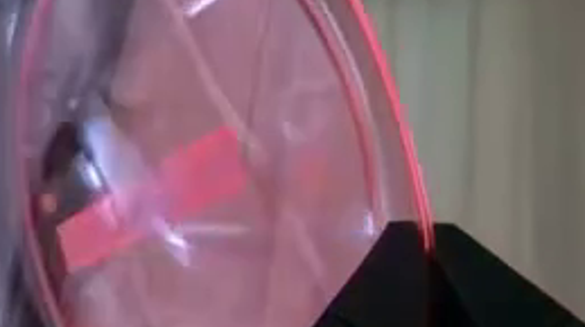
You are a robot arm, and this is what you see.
What's the z-distance of the spot at pixel (502, 323) from the camera? Give it in cm. Answer: ~7.1 cm
the depth at the spot at pixel (577, 32)? Give it in cm. Answer: ~26.2 cm
Is distance camera to the spot at pixel (572, 59) smaller than 50 cm? Answer: Yep
Is the spot at pixel (39, 46) nearer to the point the photo was taken from than the spot at pixel (464, 86)? Answer: Yep
